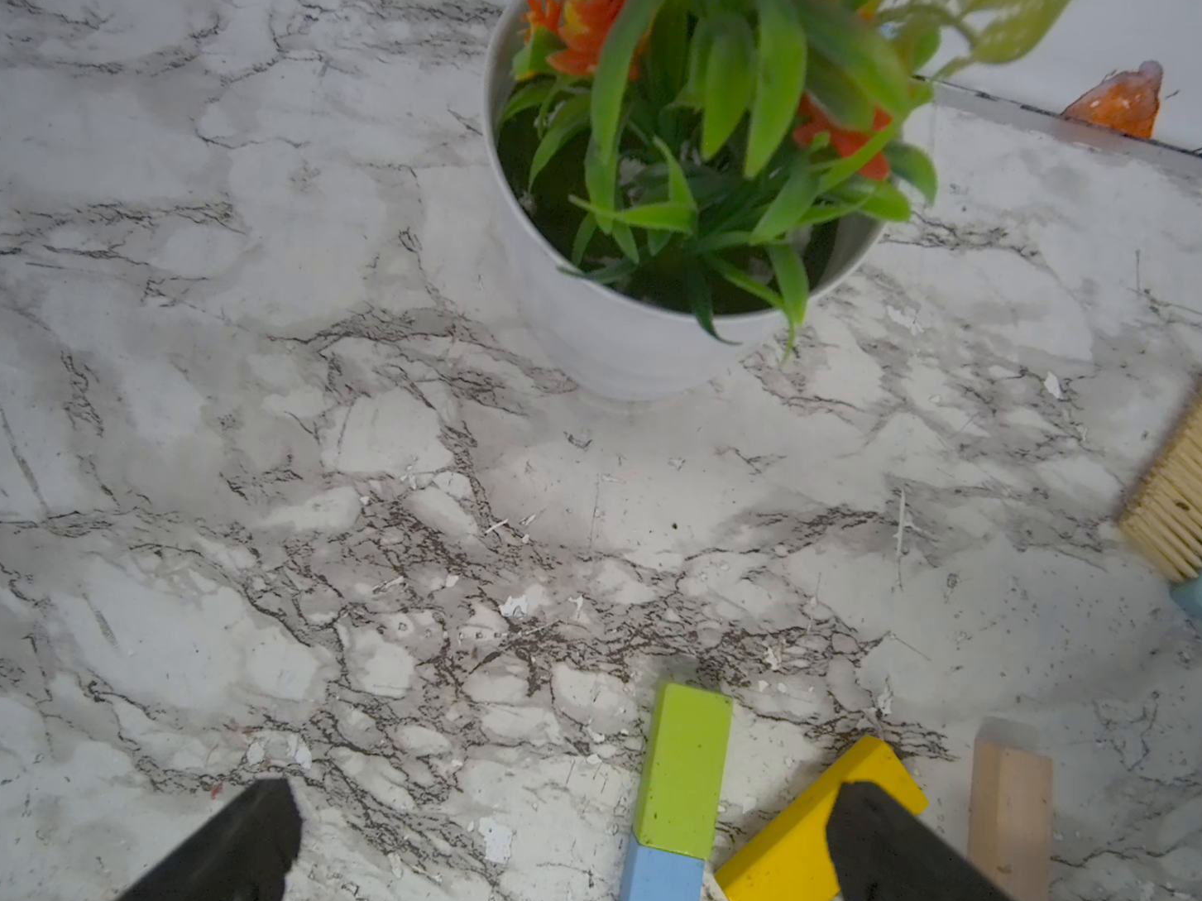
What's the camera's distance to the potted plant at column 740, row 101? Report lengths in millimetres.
~92 mm
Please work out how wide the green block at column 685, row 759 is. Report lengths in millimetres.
~32 mm
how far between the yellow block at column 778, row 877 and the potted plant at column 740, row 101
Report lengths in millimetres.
~254 mm
